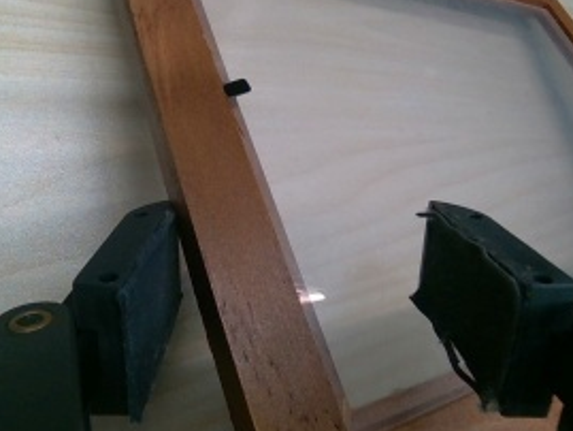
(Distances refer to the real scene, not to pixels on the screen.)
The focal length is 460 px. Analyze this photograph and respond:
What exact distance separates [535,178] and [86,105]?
0.206 m

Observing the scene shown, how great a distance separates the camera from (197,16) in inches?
3.99

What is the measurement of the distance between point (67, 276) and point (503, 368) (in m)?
0.093

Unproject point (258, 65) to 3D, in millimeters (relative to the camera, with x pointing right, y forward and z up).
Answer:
(-10, 160, 52)

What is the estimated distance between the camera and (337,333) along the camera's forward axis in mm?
141

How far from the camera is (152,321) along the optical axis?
76 millimetres

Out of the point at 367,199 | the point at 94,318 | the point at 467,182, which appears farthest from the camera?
the point at 467,182

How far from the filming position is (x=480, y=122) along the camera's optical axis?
0.221m

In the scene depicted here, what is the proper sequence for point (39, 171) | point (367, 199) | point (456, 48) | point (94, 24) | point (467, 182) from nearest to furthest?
point (39, 171)
point (94, 24)
point (367, 199)
point (467, 182)
point (456, 48)

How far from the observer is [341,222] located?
0.156 meters

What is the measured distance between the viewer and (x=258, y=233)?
81 millimetres

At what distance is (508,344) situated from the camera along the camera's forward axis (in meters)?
0.073

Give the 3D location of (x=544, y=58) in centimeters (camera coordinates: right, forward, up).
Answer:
(15.2, 27.8, 9.3)

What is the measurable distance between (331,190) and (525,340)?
0.306 ft

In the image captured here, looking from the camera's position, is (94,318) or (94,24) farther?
(94,24)

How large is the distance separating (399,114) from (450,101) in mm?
38

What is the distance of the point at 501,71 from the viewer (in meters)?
0.249

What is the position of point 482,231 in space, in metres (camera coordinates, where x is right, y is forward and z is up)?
(0.035, 0.086, -0.003)

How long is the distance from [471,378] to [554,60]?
0.829 feet

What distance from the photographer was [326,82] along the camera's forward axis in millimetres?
176

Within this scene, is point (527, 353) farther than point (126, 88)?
No

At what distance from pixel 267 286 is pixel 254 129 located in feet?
0.274

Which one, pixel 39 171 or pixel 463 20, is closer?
pixel 39 171
